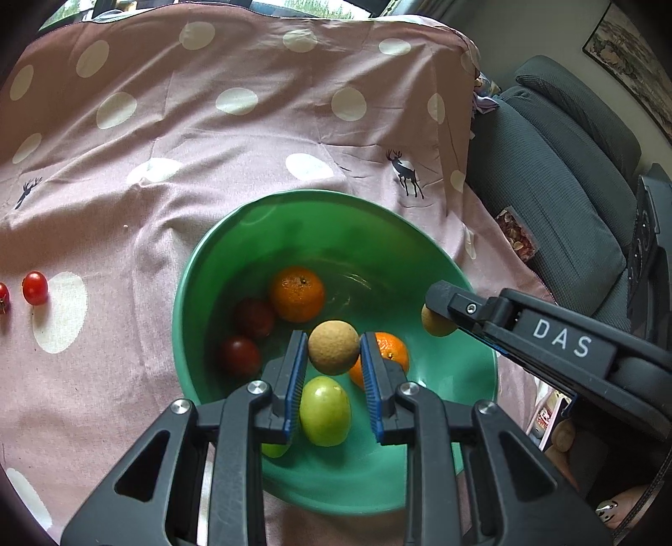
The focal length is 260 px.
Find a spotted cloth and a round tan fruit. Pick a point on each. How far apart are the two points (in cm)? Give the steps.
Spotted cloth: at (145, 126), depth ≈ 22.3 cm
Round tan fruit: at (334, 340), depth ≈ 11.0 cm
Difference in the image plane ≈ 33.2 cm
Depth difference = 22.3 - 11.0 = 11.3 cm
Distance = √(difference in the image plane² + depth difference²) = √(33.2² + 11.3²) = 35.1 cm
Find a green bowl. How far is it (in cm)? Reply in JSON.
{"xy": [376, 266], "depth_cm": 23.1}
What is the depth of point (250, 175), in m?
0.268
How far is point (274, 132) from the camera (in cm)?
33.9
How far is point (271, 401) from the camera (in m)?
0.075
